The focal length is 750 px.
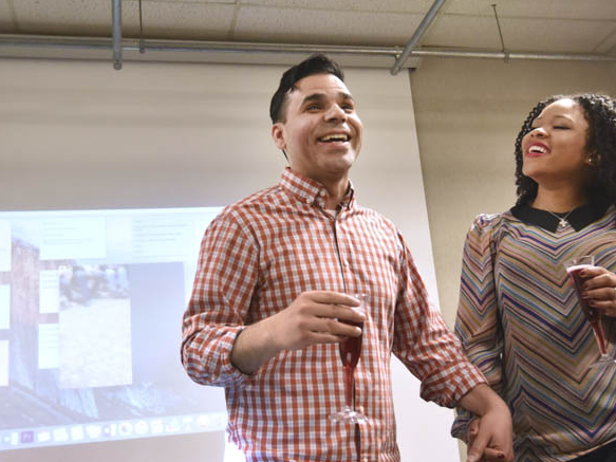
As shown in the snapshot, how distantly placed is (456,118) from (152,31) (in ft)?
5.87

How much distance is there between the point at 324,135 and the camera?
4.92 ft

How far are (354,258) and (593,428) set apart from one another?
21.1 inches

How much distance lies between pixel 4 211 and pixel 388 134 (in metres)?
2.05

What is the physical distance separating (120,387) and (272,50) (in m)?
1.89

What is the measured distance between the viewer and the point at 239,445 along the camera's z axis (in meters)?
1.29

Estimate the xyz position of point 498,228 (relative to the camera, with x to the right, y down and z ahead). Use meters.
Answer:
(0.41, -0.01, 1.64)

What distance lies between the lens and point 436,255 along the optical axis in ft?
13.7

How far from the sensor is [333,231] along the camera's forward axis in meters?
1.47

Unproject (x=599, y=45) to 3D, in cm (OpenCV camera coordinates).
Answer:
(178, -113, 454)

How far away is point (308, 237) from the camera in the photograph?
4.68 ft

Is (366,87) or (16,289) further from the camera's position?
(366,87)

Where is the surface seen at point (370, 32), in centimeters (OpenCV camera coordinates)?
(35, -110, 413)

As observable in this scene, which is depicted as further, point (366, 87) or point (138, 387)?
point (366, 87)

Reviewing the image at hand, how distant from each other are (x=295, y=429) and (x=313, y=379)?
9 cm

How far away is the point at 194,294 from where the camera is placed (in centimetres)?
133

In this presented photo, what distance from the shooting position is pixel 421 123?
14.3 feet

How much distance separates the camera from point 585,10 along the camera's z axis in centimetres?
409

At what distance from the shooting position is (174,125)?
157 inches

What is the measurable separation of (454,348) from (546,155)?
1.61ft
